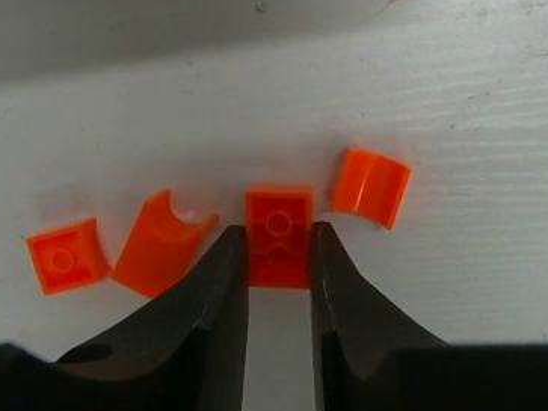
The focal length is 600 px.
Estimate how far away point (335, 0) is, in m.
0.145
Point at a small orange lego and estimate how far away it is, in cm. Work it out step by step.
Location: (68, 260)
Edges: (35, 267), (100, 248)
Apparent span = √((100 - 35)² + (267 - 248)²) = 68 px
Actual span ≈ 1.7 cm
Distance = focal length · actual span / apparent span = 600 · 1.7 / 68 = 15.0 cm
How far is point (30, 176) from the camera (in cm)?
15.9
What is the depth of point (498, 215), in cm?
14.8
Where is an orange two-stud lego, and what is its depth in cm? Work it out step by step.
Location: (370, 186)
Edges: (338, 176), (401, 197)
Apparent span = √((401 - 338)² + (197 - 176)²) = 66 px
Actual span ≈ 1.6 cm
Distance = focal length · actual span / apparent span = 600 · 1.6 / 66 = 14.5 cm
